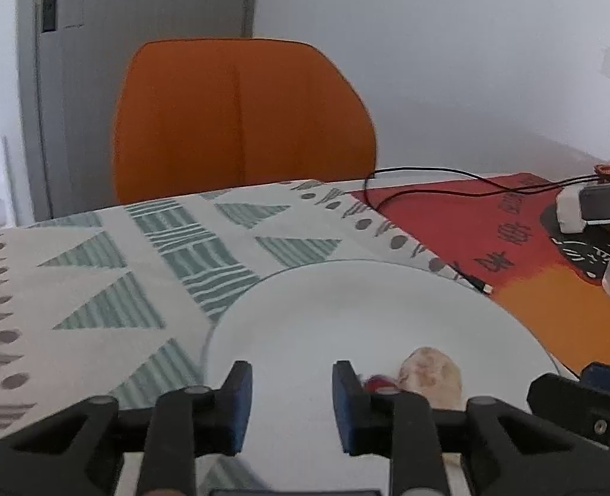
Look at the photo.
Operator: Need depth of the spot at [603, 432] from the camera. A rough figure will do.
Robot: Approximately 11 centimetres.
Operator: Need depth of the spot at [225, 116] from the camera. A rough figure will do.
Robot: Approximately 72 centimetres.
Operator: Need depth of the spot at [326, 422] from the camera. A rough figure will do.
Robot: Approximately 23 centimetres.
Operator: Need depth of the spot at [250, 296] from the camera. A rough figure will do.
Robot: Approximately 27 centimetres.
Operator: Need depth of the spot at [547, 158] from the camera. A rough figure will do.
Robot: Approximately 76 centimetres.
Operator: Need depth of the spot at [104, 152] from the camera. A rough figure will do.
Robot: Approximately 150 centimetres.
